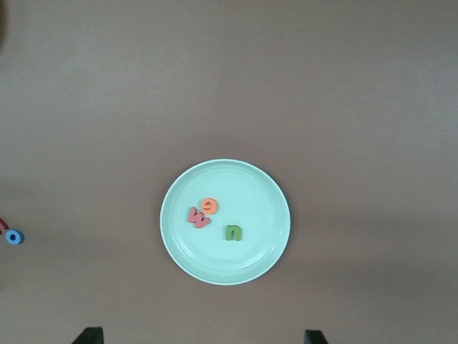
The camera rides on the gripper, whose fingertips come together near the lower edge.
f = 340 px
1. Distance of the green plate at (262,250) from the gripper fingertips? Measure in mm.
386
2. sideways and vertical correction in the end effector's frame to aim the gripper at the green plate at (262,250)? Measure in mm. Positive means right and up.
(68, -45)
